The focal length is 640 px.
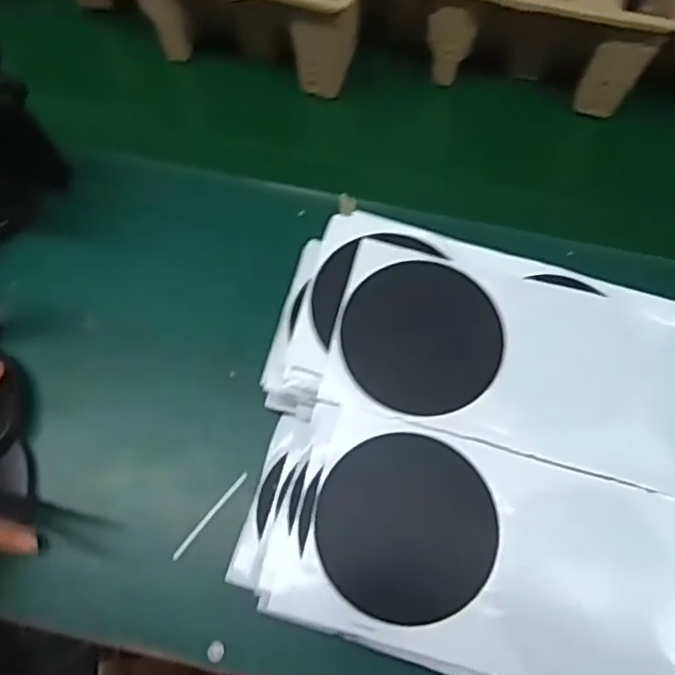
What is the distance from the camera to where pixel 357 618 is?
32.2 cm

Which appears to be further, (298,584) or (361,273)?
(361,273)

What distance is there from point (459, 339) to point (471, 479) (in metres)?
0.082

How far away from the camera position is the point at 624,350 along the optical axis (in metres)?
0.371

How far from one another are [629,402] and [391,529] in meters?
0.154

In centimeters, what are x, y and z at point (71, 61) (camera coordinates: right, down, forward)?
(-26.0, -27.0, 62.2)

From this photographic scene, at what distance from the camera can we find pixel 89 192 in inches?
20.03

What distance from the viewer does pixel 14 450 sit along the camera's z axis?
42.8 centimetres

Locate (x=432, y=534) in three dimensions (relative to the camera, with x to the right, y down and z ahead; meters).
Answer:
(0.050, 0.104, 0.336)

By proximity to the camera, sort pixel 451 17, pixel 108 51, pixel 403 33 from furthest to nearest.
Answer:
pixel 108 51
pixel 403 33
pixel 451 17

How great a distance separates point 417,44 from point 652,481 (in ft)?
1.354

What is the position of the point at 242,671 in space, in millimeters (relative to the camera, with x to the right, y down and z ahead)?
(-59, 207, 394)

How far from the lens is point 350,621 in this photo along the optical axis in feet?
1.057

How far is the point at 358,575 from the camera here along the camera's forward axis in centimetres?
32.9

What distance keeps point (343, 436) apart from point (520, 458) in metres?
0.097

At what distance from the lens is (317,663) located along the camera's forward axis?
393 mm

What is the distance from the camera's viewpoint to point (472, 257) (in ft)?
1.290

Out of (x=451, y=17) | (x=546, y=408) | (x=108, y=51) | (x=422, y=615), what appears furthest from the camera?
(x=108, y=51)

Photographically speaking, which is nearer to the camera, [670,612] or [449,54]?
[670,612]

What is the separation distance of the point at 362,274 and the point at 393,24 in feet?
0.960

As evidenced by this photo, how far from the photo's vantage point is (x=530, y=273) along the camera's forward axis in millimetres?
386

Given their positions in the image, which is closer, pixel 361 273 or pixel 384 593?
pixel 384 593

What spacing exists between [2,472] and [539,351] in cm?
35.0
